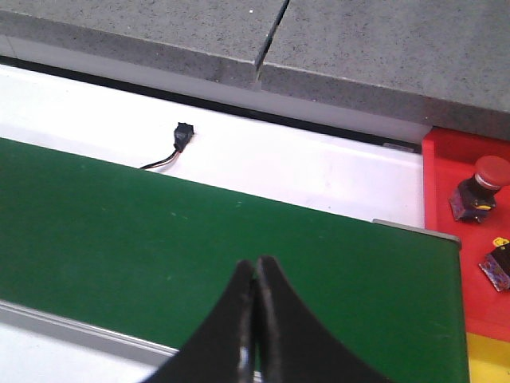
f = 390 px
Could you tell me how far to the left or right the red tray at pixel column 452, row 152 is from the fingers?
A) left 24cm
B) right 24cm
B)
does the red button fall within 50cm of gripper tips
A) Yes
B) No
A)
How far ahead of the fingertips is the red tray, measured along the gripper's pointing direction?
A) 59cm
B) 37cm
B)
